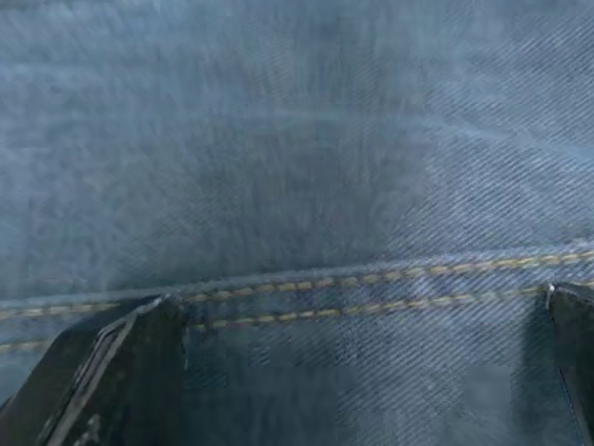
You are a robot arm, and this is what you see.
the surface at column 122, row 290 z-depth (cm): 9.9
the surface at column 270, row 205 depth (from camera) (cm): 10.4
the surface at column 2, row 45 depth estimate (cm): 11.5
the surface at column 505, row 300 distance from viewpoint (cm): 9.8
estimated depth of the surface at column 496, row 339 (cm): 9.6
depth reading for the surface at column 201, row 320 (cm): 9.8
